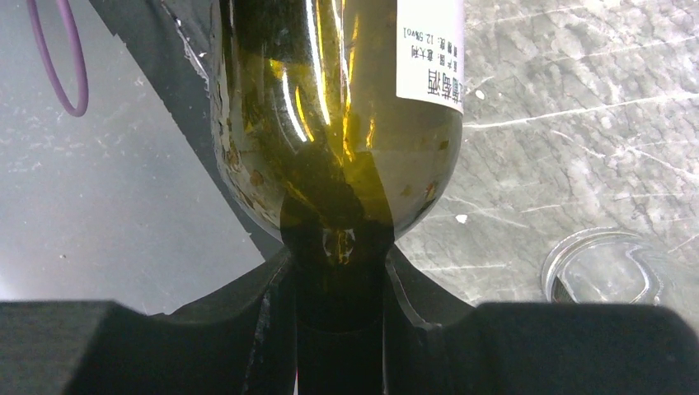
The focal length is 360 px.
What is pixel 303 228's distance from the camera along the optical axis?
0.101 meters

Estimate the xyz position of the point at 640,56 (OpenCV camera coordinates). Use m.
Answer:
(0.210, -0.103, 0.261)

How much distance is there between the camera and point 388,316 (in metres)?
0.100

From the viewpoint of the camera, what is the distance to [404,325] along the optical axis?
0.230 ft

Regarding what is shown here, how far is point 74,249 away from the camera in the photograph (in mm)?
421

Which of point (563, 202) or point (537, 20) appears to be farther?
point (563, 202)

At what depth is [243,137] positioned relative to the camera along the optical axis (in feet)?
0.320

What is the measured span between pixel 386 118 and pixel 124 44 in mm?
362

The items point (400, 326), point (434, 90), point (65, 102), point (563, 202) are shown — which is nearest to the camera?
point (400, 326)

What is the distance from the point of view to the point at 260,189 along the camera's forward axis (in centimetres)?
10.1

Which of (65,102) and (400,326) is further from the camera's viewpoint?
(65,102)

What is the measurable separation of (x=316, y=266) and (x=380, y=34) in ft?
0.214

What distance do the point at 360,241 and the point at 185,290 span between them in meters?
0.367

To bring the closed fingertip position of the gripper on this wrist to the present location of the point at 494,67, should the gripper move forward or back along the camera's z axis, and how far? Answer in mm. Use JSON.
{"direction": "forward", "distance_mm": 134}

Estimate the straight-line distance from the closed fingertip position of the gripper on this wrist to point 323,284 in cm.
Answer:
4.4

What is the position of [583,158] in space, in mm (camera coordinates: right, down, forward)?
(183, -30, 286)

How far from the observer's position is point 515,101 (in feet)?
0.940

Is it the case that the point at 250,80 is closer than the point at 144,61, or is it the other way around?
the point at 250,80

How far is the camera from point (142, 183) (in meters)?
0.376

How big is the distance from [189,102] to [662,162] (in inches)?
16.10

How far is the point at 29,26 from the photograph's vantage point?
0.356 m

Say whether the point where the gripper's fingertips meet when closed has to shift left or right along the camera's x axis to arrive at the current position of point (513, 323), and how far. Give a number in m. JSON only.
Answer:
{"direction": "right", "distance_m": 0.020}

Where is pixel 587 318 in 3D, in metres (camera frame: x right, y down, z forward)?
(0.021, 0.011, 0.033)

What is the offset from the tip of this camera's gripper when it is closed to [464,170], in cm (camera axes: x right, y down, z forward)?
(9.9, -4.0, 15.9)

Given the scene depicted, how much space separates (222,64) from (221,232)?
0.989 feet

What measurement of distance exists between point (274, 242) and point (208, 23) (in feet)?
0.697

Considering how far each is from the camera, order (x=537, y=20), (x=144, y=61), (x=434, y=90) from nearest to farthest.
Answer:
1. (x=434, y=90)
2. (x=537, y=20)
3. (x=144, y=61)
